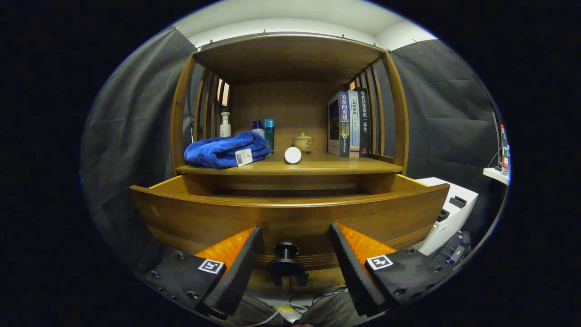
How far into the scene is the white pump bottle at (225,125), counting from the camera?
52.1cm
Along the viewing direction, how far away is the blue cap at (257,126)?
56.0cm
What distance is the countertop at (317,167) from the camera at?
30.8cm
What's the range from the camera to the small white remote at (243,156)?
33.4cm
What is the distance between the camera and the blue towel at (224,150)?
28.0cm
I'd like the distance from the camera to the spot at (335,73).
47.9cm
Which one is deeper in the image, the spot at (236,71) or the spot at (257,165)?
the spot at (236,71)
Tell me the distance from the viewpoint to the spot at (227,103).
57.3cm
